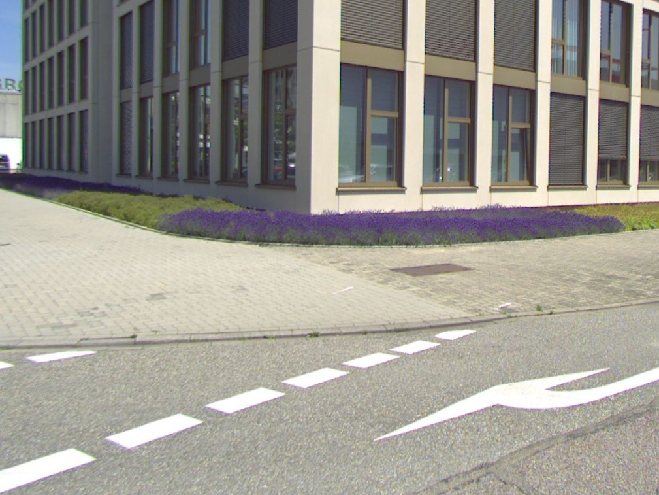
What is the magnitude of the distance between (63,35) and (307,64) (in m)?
26.5

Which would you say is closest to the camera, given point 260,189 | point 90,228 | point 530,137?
point 90,228

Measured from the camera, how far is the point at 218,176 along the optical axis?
20122mm

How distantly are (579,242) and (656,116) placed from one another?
1312 cm

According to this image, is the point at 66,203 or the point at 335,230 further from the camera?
the point at 66,203

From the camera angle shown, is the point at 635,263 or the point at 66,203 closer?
the point at 635,263

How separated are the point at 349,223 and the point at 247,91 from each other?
22.2 feet

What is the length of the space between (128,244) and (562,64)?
1527 cm

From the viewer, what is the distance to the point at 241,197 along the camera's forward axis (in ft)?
61.4

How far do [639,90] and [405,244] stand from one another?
15.4 metres

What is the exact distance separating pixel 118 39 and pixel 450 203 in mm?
17954

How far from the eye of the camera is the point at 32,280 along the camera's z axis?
29.9 ft

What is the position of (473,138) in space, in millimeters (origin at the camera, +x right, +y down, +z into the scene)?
(4207, -3039, 18433)

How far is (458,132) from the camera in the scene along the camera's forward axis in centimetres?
1855

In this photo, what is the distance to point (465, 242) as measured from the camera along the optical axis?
1282 cm

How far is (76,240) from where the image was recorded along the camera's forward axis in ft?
41.3

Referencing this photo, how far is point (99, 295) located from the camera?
27.2ft

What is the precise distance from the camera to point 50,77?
136ft

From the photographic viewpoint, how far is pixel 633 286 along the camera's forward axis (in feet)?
30.2

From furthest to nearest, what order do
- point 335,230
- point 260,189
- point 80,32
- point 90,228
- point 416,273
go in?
point 80,32 → point 260,189 → point 90,228 → point 335,230 → point 416,273

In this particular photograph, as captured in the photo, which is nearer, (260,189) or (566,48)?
(260,189)

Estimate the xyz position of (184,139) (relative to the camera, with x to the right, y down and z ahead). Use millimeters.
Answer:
(-4785, -3485, 22277)

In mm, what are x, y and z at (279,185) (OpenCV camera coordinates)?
(-1269, -1536, 16929)
